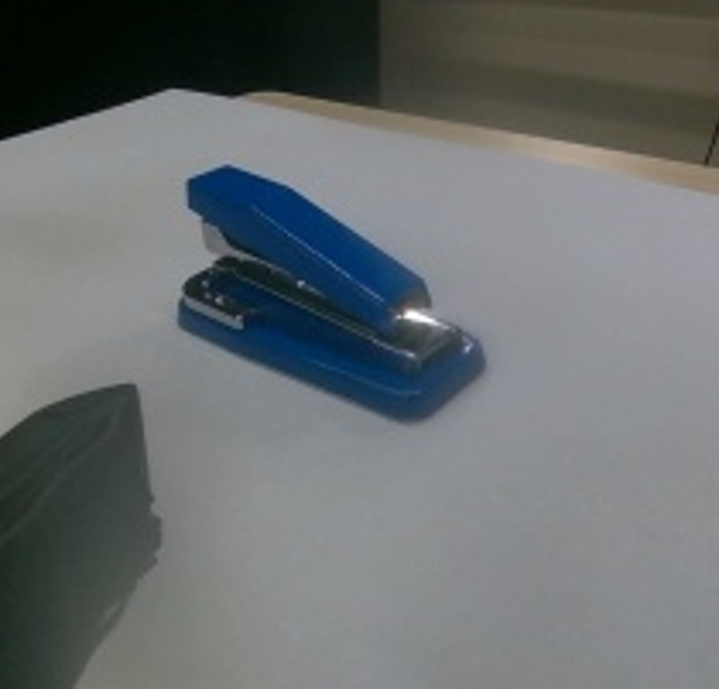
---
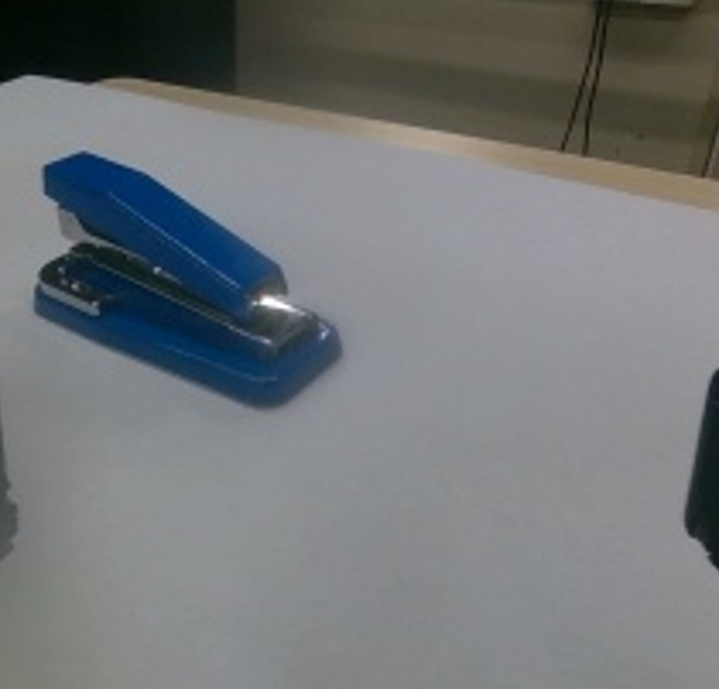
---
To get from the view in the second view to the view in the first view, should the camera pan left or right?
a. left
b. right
a. left
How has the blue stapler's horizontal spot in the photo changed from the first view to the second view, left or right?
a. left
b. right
a. left
